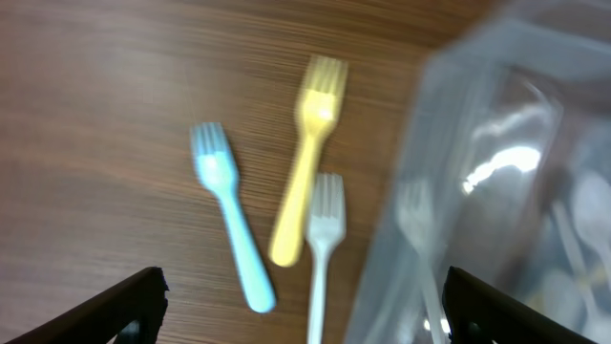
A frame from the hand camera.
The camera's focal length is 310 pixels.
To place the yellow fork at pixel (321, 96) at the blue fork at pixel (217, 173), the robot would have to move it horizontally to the left in the image.
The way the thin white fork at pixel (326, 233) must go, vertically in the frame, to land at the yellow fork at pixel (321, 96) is up.
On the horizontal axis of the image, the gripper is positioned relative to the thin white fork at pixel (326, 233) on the left.
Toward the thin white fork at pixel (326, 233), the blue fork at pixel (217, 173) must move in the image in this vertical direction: down.
